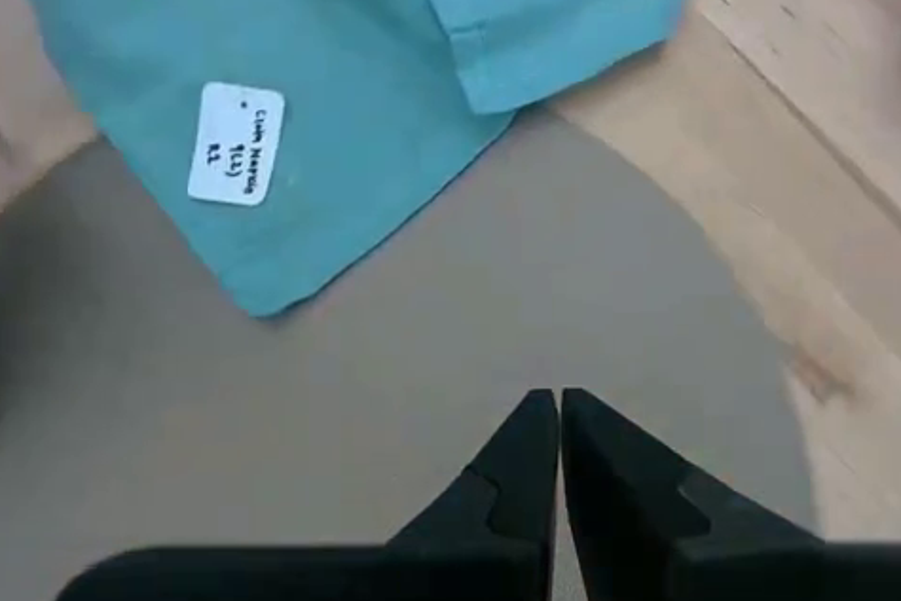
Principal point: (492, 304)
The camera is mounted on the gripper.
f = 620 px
Input: Please provide the camera-relative position of the small white label as an (x, y, z) triple in centimeters, using the convention x right, y down, z forward.
Output: [-11.0, -8.4, 26.4]
